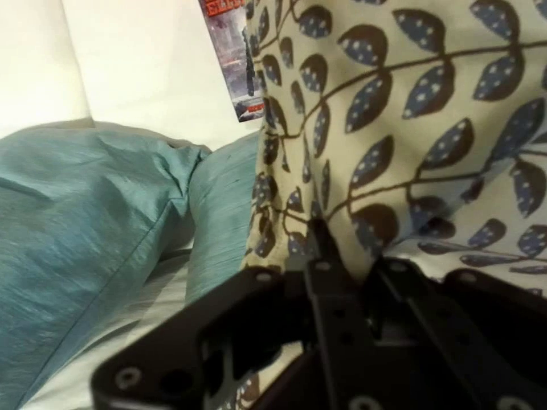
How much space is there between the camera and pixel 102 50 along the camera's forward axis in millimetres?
550

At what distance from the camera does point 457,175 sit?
0.393 feet

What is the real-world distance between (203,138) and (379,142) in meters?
0.473

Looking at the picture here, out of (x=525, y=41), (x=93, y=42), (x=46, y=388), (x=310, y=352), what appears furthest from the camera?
(x=93, y=42)

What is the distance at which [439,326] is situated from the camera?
3.70 inches

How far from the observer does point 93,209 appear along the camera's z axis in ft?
1.582

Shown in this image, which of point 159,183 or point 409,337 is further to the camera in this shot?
point 159,183

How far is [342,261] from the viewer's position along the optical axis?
0.435 ft

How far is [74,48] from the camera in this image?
1.833 ft

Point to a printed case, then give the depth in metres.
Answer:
[235, 62], 0.502 metres

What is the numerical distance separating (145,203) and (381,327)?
458 mm

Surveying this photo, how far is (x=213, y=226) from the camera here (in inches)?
18.74

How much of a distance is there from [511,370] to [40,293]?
1.427ft

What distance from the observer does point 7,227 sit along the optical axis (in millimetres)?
431

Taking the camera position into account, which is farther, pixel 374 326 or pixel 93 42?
pixel 93 42

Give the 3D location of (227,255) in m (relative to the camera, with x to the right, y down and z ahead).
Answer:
(-0.050, 0.054, 0.443)

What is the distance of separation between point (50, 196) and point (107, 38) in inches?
8.72

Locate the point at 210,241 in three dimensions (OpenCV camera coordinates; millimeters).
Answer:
(-71, 41, 469)
